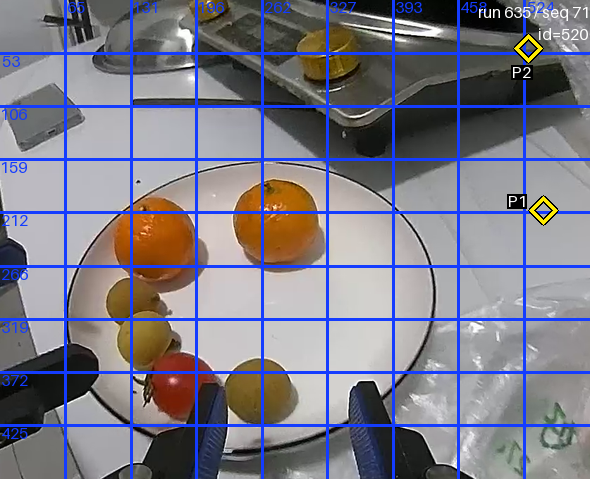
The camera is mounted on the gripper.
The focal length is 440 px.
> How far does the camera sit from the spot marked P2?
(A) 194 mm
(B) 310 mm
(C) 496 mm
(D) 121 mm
(B)
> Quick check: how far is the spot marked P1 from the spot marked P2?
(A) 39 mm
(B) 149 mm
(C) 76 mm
(B)
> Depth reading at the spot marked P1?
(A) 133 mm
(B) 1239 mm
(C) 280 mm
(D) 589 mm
(C)
